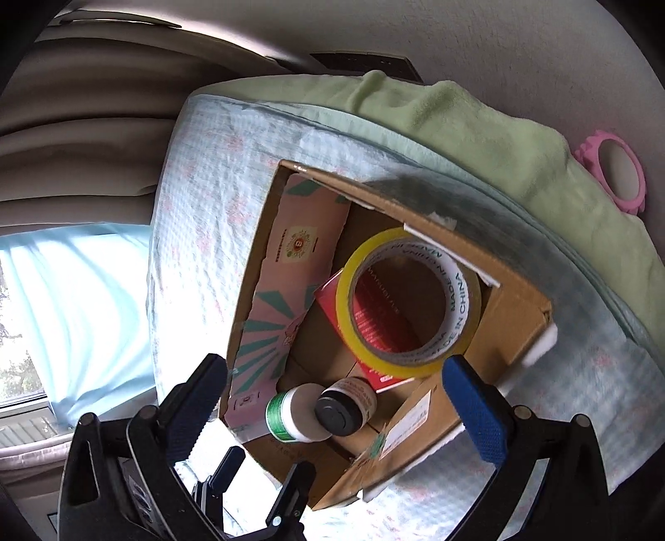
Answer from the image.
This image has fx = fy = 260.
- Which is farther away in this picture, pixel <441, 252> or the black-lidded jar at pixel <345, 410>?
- the black-lidded jar at pixel <345, 410>
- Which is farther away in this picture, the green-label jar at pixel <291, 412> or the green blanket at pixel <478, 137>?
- the green-label jar
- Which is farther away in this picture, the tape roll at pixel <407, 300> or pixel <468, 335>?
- the tape roll at pixel <407, 300>
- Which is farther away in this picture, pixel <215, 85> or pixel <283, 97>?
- pixel <215, 85>
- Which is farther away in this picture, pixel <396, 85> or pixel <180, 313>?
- pixel <180, 313>
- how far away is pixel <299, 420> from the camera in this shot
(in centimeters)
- 23.6 centimeters
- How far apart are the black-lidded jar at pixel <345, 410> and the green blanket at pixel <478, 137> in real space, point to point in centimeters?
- 27.3 centimeters
